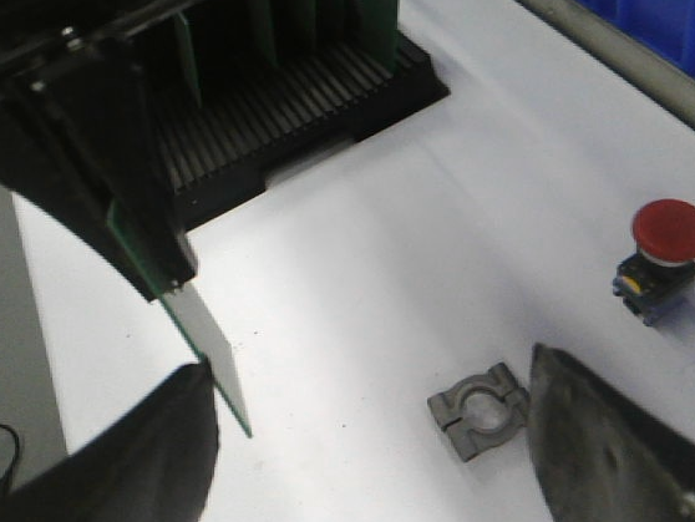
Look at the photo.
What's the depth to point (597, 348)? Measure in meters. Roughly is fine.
0.37 meters
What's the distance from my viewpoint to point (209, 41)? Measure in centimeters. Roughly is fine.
55 centimeters
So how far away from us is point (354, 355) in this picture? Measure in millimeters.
399 millimeters
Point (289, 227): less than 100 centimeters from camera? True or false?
True
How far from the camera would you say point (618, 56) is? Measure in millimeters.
468 millimeters
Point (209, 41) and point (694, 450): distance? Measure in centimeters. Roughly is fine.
54 centimeters
